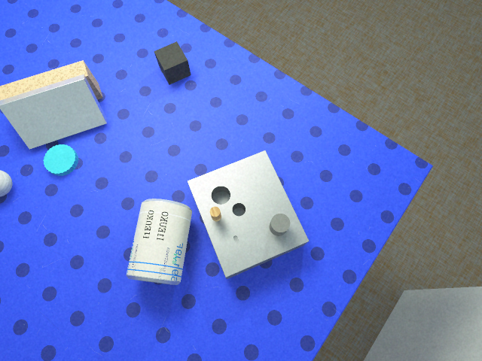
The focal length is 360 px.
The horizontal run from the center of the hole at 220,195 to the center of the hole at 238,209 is 34 mm.
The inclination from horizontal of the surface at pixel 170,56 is 0 deg.
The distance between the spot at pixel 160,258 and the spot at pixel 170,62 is 326 mm.
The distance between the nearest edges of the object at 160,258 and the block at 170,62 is 224 mm.
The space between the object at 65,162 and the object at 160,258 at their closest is 145 mm.
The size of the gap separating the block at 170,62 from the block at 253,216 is 196 mm.
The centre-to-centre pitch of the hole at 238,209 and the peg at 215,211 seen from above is 34 mm.
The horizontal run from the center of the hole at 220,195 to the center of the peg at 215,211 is 32 mm.
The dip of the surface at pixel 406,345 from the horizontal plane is 90 deg.
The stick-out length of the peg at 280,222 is 29 mm.
